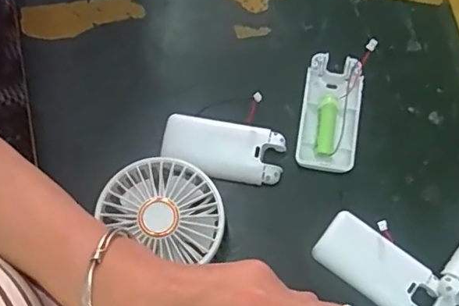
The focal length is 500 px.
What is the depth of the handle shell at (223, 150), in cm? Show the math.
Edge pixels: (160, 151), (282, 172)
True size ≈ 9.6 cm
Apparent size = √((282 − 160)² + (172 − 151)²) = 124 px
Distance = focal length × true size / apparent size = 500 × 9.6 / 124 = 38.7 cm
